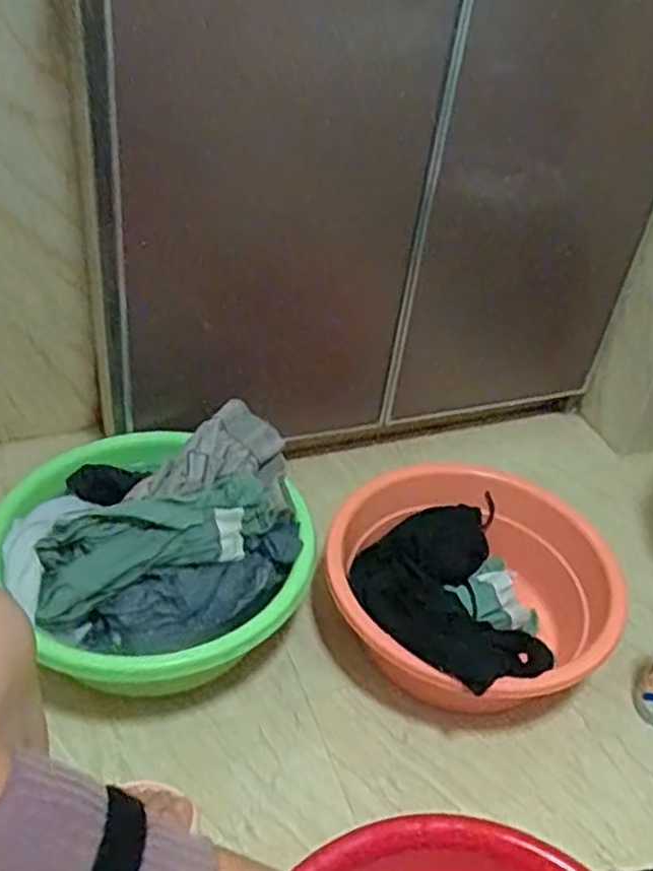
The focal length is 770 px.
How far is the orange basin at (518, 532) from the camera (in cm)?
93.4
